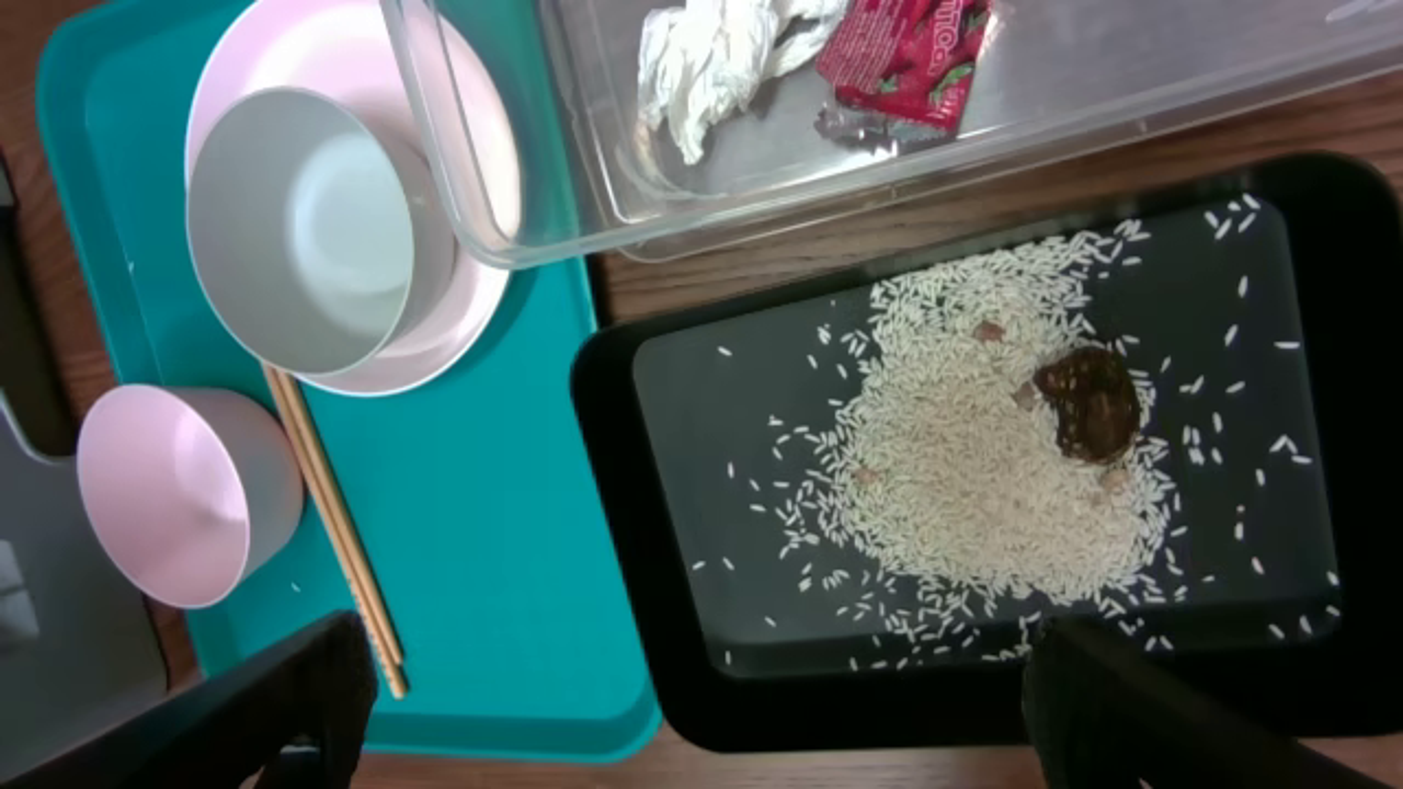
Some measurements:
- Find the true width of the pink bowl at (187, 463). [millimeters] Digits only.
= 119
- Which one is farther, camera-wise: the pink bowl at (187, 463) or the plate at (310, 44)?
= pink bowl
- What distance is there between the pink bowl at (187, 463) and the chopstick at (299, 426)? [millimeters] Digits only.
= 89
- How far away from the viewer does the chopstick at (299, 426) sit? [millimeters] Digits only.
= 379
